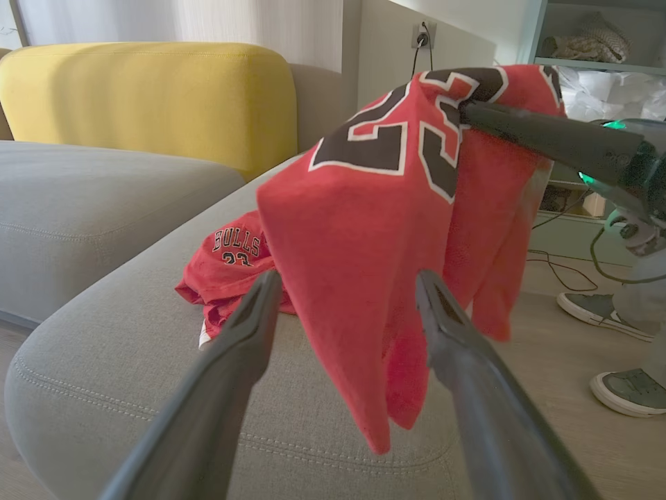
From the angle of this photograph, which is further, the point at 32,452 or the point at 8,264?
the point at 8,264

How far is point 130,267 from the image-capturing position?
524 millimetres

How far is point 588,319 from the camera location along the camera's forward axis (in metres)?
0.932

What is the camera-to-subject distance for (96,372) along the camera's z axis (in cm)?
37.0

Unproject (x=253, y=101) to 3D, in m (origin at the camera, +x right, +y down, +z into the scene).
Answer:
(-0.234, -0.438, 1.010)

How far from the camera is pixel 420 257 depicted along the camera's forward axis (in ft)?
0.469

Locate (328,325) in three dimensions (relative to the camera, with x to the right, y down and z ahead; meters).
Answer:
(-0.002, 0.030, 0.140)

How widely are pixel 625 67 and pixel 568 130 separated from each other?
1.301m

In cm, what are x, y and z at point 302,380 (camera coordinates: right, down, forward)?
(-3.0, 12.8, 34.3)

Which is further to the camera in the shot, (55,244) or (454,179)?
(55,244)

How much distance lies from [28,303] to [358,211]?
3.010ft

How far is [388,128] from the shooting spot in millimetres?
142

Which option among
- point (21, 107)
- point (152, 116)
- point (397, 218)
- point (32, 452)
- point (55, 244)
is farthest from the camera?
point (21, 107)

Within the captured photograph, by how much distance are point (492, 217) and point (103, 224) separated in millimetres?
744

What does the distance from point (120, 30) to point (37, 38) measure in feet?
1.553

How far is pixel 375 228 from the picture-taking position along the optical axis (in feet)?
0.429

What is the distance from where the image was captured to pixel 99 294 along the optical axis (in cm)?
46.7

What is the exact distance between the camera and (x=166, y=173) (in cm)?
90.4

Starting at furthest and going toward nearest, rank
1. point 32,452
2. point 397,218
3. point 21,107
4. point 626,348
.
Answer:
1. point 21,107
2. point 626,348
3. point 32,452
4. point 397,218

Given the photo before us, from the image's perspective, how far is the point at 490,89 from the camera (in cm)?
14.9

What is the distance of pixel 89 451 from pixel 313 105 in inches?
46.48

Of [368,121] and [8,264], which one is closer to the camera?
[368,121]

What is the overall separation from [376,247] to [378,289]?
0.055 ft
